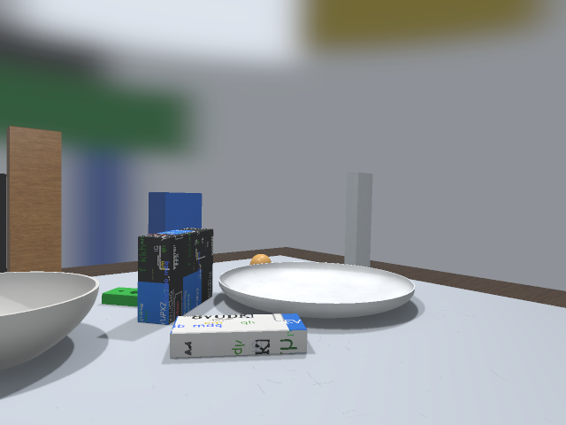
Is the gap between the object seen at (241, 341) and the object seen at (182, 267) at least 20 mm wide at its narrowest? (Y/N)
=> Y
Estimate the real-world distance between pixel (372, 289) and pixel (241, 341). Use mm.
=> 293
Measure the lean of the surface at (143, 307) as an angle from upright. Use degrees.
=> 0
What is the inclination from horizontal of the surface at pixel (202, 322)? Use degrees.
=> 0
